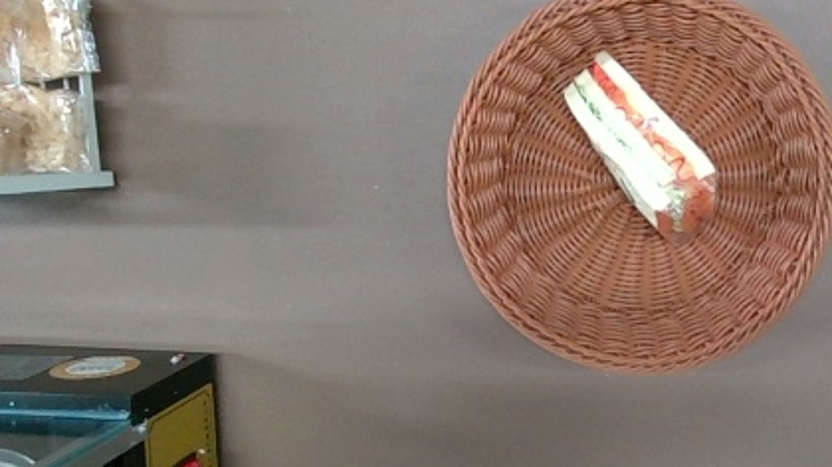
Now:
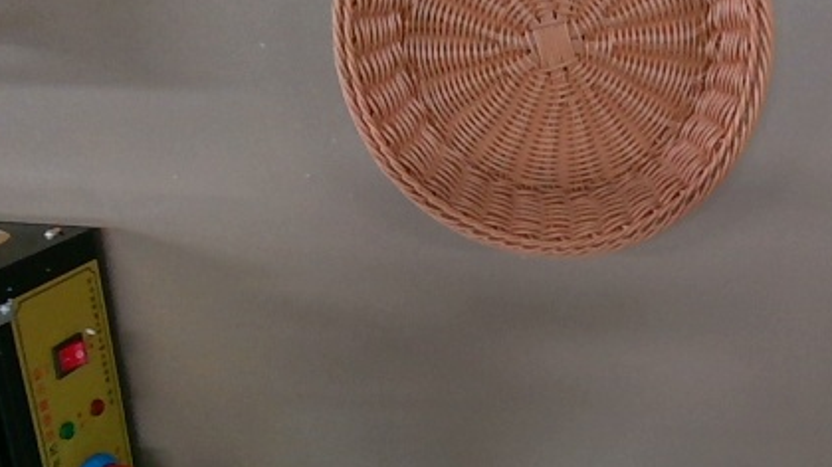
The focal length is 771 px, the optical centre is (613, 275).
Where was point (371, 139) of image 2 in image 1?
[476, 267]
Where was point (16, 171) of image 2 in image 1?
[146, 302]
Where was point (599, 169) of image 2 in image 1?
[679, 292]
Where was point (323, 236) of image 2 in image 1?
[421, 358]
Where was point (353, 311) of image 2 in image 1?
[445, 429]
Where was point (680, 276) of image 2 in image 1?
[754, 389]
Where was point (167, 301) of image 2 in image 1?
[270, 422]
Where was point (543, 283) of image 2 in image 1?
[625, 399]
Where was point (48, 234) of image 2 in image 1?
[173, 360]
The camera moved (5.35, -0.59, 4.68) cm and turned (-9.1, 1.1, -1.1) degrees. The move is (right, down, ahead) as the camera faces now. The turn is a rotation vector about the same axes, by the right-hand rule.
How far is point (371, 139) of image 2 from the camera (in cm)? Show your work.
Same point in image 1: (476, 267)
Lens distortion: small
Without the rotation = (476, 267) rotated by (9.1, -1.1, 1.1) degrees = (460, 140)
Parallax in x = 460 - 371 = 89 px
Pixels from centre = 460 - 613 = -153 px
Depth = (focal length × move right - pixels from centre × move ahead) / parallax = (771 × 5.35 - (-153) × 4.68) / 89 = (4124.85 - (-716.04)) / 89 = 4840.89 / 89 = 54.4 cm
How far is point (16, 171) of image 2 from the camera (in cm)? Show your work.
Same point in image 1: (146, 302)
Lens distortion: small
Without the rotation = (146, 302) rotated by (9.1, -1.1, 1.1) degrees = (122, 169)
Parallax in x = 122 - 16 = 106 px
Pixels from centre = 122 - 613 = -491 px
Depth = (focal length × move right - pixels from centre × move ahead) / parallax = (771 × 5.35 - (-491) × 4.68) / 106 = (4124.85 - (-2297.88)) / 106 = 6422.73 / 106 = 60.6 cm
